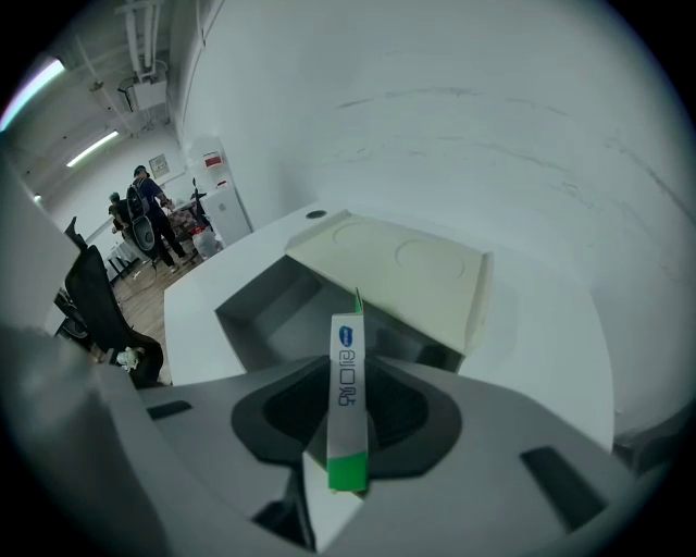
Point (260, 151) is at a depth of 63.2 cm.
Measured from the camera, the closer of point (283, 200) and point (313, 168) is point (313, 168).
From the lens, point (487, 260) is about 15.4 cm away.
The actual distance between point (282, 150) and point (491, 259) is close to 76.7 cm.
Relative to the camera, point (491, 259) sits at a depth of 15.3 cm.
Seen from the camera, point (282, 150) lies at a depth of 54.8 cm.
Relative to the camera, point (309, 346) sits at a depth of 18.0 cm.
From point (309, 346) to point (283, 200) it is 79.1 cm.
